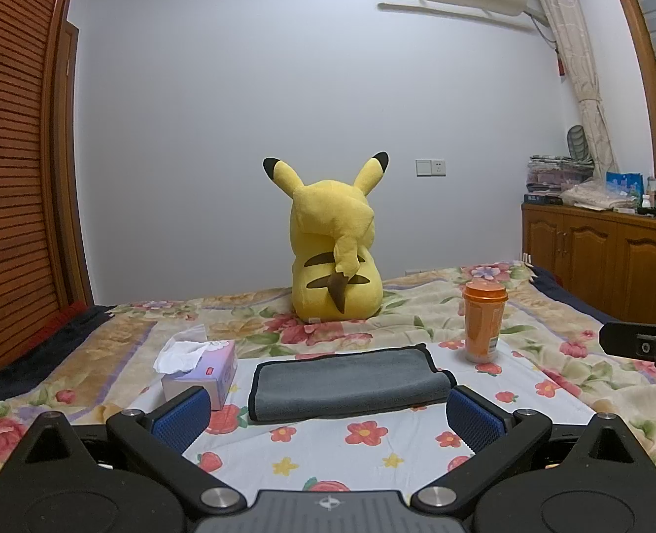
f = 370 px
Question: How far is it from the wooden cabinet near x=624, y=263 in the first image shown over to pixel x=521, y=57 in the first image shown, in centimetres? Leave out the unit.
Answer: 145.4

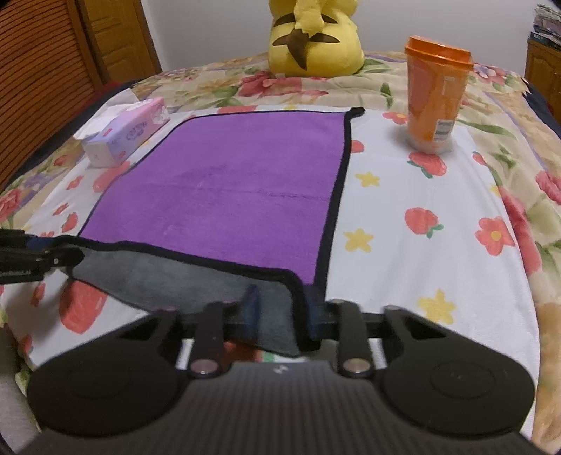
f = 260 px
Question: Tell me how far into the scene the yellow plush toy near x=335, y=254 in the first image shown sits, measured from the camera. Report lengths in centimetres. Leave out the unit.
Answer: 87.1

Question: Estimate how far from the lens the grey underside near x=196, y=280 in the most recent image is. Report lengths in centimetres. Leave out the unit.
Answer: 18.0

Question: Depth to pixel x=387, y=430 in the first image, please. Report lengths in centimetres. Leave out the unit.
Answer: 43.6

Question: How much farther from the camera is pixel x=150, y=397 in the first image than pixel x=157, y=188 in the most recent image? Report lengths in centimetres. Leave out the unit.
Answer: 25.2

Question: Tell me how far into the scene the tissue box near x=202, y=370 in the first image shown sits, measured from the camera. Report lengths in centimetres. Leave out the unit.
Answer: 51.1

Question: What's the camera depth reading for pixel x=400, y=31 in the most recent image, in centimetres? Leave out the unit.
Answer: 104.3

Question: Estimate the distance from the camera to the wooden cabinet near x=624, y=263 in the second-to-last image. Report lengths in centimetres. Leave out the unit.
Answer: 117.3

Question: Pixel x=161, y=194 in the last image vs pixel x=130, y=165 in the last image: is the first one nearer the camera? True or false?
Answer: true

